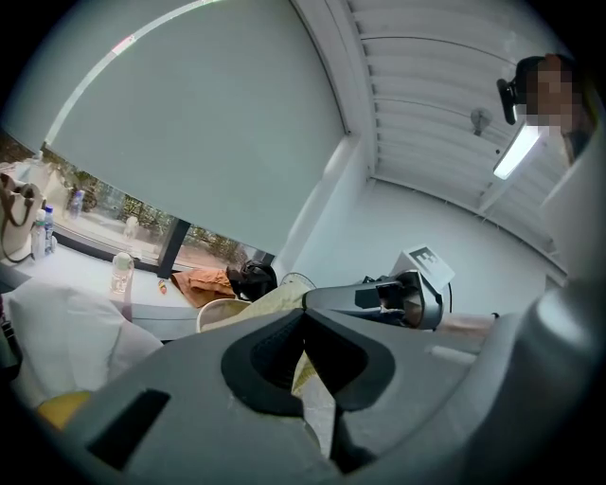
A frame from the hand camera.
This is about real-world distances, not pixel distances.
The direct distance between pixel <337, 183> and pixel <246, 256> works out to 128 cm.
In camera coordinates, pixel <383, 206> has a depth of 231 cm.
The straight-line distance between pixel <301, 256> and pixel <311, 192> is 72 cm.
